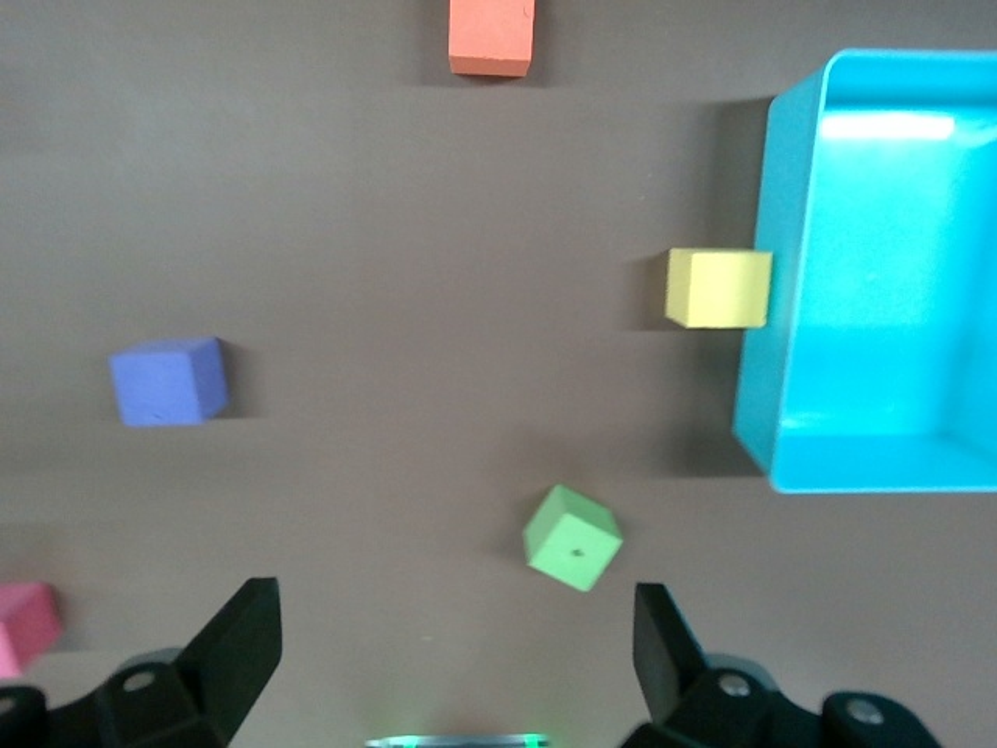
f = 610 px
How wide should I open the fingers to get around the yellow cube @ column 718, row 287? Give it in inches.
3.2 inches wide.
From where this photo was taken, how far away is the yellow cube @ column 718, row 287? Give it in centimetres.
Close to 47.7 centimetres.
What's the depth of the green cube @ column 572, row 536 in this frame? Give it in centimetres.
Looks like 52.9 centimetres.
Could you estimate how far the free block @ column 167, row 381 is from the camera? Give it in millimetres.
Approximately 481 millimetres.
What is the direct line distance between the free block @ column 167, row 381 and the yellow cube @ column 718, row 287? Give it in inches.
It comes to 17.6 inches.
